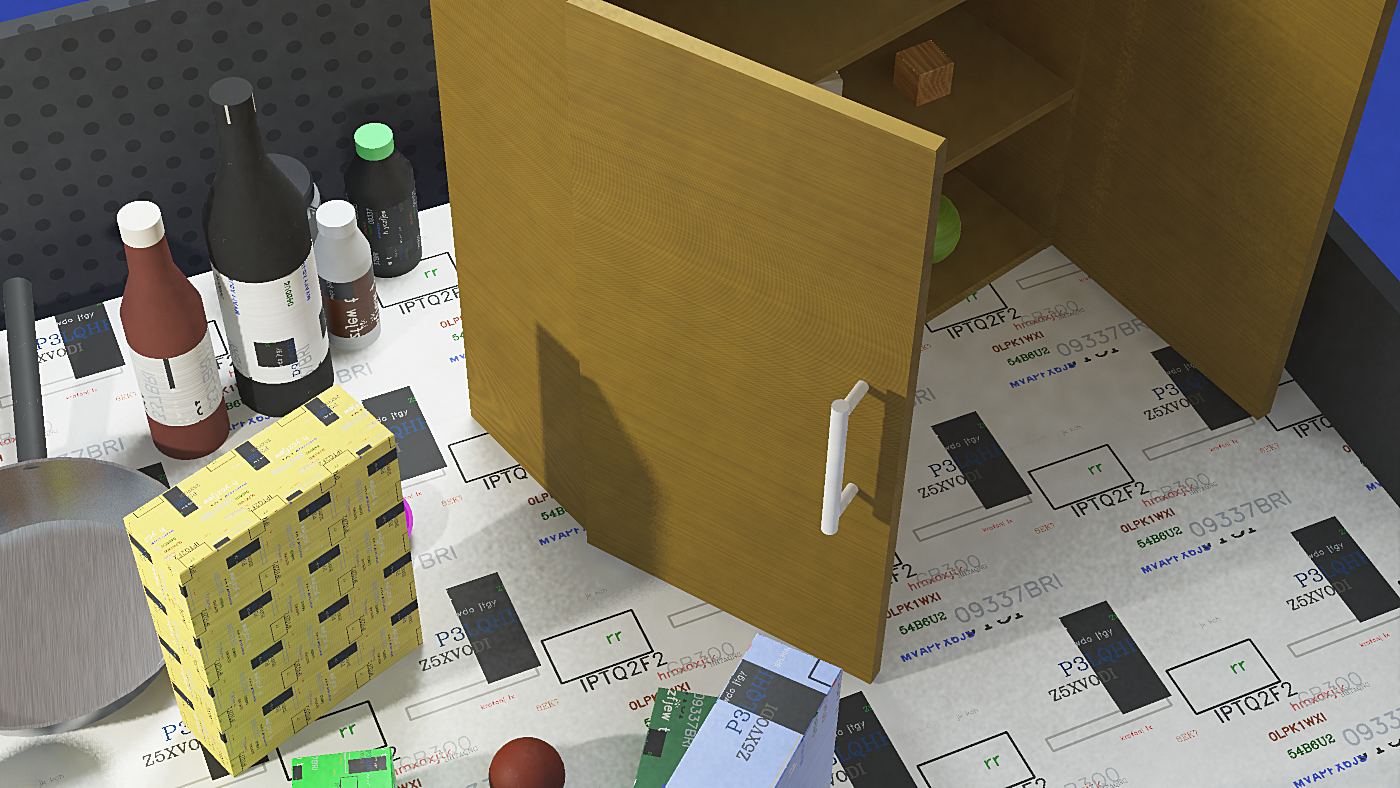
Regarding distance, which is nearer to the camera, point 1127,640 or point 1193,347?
point 1127,640

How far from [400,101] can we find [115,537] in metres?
0.47

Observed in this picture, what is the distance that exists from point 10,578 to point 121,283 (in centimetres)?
37.7

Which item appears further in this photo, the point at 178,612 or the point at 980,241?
the point at 980,241

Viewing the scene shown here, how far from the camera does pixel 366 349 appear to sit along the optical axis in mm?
1787

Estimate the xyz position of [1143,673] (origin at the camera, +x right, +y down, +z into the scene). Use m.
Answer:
(0.317, 0.200, 1.588)

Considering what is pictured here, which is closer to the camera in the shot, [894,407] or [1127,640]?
[894,407]

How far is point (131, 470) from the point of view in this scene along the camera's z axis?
164.2 cm

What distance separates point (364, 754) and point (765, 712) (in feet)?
1.15

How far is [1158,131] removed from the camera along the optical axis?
1.69 m

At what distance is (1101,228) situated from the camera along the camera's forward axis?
180.3 cm

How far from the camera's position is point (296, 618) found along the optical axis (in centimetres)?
146.4

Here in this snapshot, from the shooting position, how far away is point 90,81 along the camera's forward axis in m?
1.76

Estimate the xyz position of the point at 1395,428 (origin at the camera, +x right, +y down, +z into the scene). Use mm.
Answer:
(521, 26, 1665)

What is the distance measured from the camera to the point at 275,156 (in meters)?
1.77

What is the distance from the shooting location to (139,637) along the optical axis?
5.226 ft

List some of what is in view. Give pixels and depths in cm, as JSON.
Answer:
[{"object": "bottle", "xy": [263, 265], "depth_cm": 161.3}]

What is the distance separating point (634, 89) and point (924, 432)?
0.53 metres
